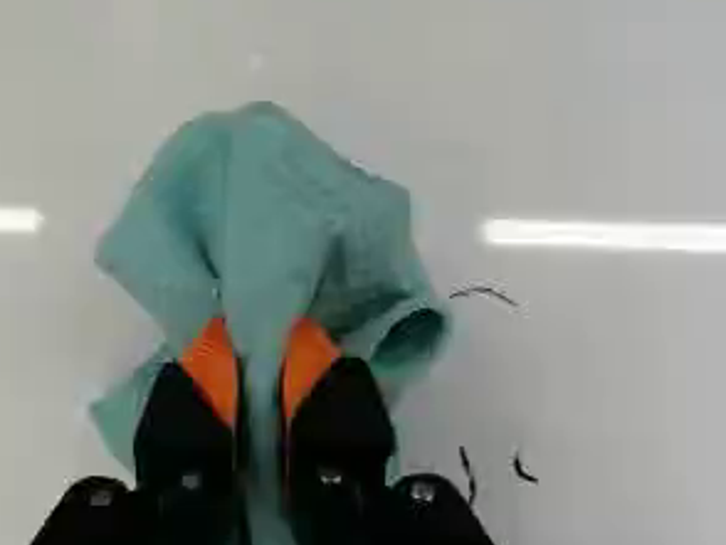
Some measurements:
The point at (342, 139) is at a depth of 28.8 cm.
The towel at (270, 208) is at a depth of 14.8 cm.
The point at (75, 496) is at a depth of 11.6 cm.
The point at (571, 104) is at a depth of 30.9 cm.
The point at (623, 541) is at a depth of 24.4 cm.
